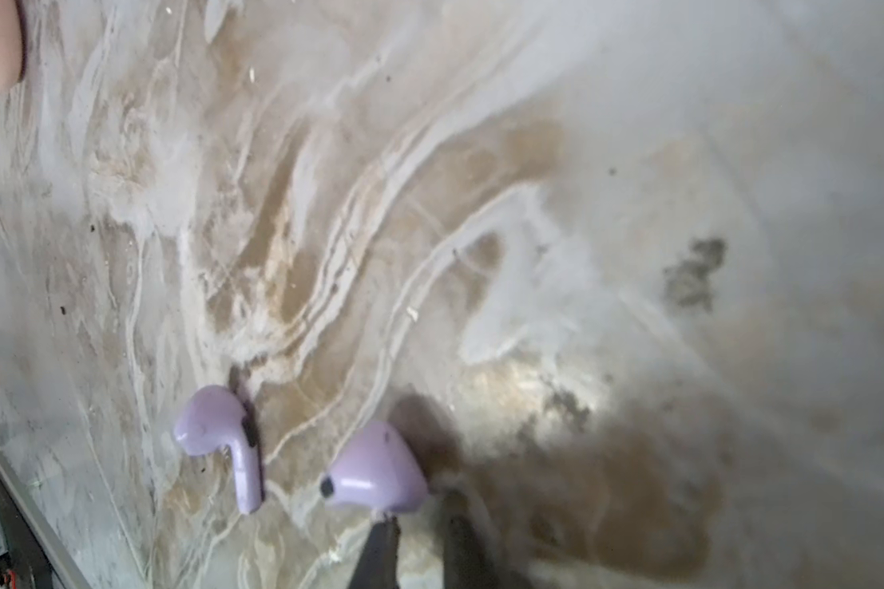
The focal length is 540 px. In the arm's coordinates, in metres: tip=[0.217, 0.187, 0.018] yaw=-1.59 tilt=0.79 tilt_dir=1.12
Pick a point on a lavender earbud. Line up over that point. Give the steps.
Lavender earbud: at (212, 423)
Spot straight below the gripper: (441, 529)
Error right in the image ≈ -0.066 m
Error up in the image ≈ 0.001 m
Image right, in the arm's axes = (cos(yaw), sin(yaw)) = (cos(-1.59), sin(-1.59)) = (-0.019, -1.000)
Image up, in the arm's axes = (-sin(yaw), cos(yaw)) = (1.000, -0.019)
Move = error right · image right + error up · image up = -0.066 · (-0.019, -1.000) + 0.001 · (1.000, -0.019) = (0.002, 0.066) m
New position = tip + move = (0.217, 0.187) + (0.002, 0.066) = (0.219, 0.253) m
Distance to move = √(0.002² + 0.066²) = 0.066 m
Lined up before moving (within 0.02 m)? 0.066 ≥ 0.02, so no
